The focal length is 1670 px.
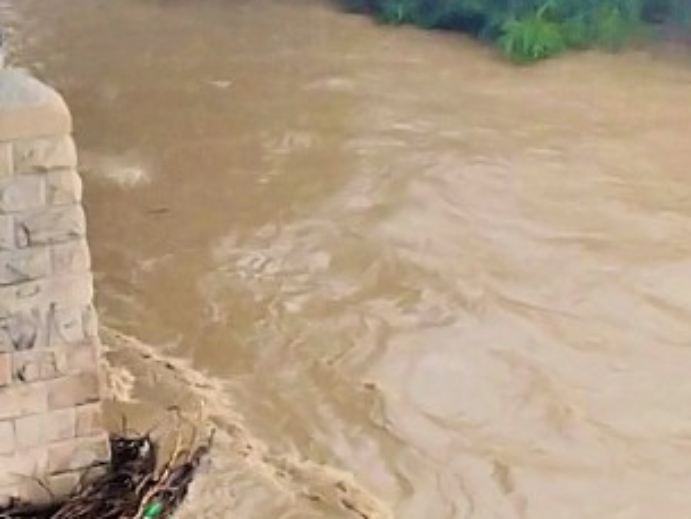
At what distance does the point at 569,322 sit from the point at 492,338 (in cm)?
73

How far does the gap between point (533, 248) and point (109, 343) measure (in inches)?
174

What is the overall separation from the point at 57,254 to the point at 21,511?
161 centimetres

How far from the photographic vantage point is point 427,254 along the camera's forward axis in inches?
591

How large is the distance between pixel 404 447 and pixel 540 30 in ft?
32.2

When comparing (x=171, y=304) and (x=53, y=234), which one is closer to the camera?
(x=53, y=234)

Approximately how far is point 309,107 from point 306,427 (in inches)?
277

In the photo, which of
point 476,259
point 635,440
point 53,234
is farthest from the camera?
point 476,259

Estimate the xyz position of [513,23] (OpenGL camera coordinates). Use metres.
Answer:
(2.02, 2.88, -20.79)

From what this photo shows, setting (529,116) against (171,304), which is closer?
(171,304)

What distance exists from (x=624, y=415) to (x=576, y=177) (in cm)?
482

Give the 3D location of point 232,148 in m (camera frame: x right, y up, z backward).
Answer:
(-1.16, 1.14, -17.13)

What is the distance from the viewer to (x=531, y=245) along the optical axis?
1534cm

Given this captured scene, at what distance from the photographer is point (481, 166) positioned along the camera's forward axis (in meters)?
17.1

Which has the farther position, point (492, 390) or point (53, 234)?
point (492, 390)

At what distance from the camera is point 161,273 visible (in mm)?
14126

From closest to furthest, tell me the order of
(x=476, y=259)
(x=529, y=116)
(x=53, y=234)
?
(x=53, y=234), (x=476, y=259), (x=529, y=116)

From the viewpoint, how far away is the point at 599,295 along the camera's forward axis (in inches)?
569

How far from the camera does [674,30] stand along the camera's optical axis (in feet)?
70.0

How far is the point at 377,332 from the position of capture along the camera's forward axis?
1352 cm

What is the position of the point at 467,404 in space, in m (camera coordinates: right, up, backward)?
(0.89, -1.07, -12.59)

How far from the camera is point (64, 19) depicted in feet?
69.5

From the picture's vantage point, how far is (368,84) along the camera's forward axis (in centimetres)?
1936
